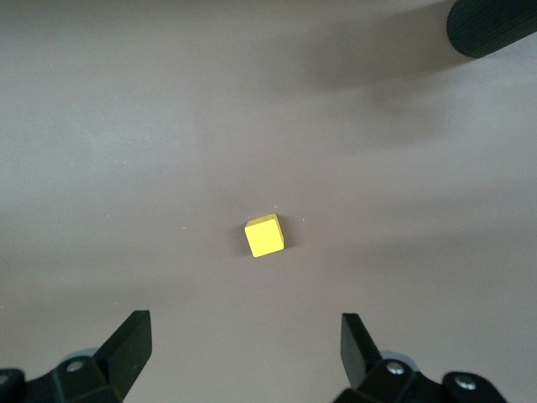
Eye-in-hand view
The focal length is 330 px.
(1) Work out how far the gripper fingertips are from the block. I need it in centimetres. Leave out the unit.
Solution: 32.7
